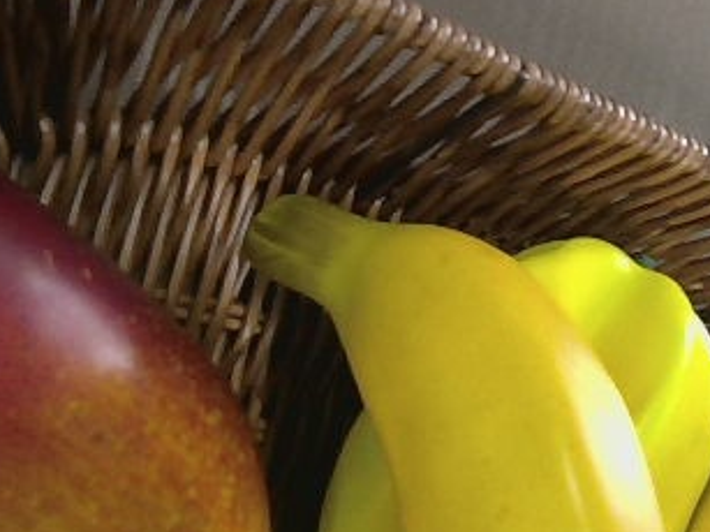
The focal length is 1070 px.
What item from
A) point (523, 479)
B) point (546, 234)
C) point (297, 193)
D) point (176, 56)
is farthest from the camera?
point (546, 234)

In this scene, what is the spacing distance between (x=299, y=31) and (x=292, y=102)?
19 mm

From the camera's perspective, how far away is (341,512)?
204 millimetres

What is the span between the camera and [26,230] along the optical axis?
15.5cm

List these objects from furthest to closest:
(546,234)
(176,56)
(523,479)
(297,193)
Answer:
(546,234), (297,193), (176,56), (523,479)

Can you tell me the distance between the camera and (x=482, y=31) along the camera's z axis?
0.764 feet

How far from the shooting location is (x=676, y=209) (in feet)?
0.74

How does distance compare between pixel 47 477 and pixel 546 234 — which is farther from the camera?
pixel 546 234

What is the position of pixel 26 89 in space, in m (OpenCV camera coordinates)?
(-0.055, -0.030, 0.180)

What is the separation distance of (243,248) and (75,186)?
35mm

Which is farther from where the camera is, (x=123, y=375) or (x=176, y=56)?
(x=176, y=56)

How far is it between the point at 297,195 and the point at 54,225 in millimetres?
60

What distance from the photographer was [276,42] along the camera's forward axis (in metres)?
0.18

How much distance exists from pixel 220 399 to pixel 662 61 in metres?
0.14

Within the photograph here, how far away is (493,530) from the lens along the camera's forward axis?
15.0cm

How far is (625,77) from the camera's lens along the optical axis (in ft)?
0.83

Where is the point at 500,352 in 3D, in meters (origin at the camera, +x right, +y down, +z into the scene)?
(0.022, 0.013, 0.162)

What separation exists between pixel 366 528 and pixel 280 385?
4.1 cm

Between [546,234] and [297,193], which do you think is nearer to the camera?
[297,193]

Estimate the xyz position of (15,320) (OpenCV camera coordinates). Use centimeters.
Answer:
(-4.6, 0.7, 15.0)

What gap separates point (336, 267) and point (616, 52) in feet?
0.34

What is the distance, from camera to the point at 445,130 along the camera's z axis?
0.665ft

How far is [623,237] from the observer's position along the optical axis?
23.2cm
